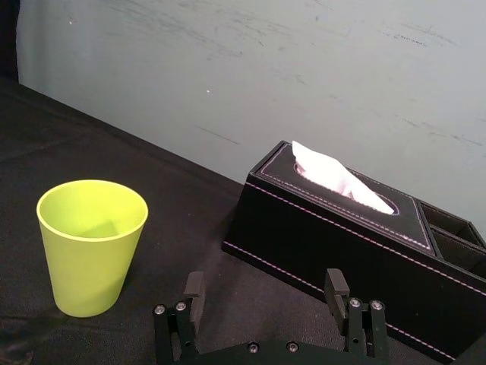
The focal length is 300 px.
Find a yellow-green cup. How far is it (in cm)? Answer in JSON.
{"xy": [92, 220], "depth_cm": 21.7}
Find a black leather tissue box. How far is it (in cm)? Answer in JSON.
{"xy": [415, 258], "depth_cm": 24.5}
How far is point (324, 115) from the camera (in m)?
0.615
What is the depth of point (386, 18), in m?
0.519
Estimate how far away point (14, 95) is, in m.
0.466
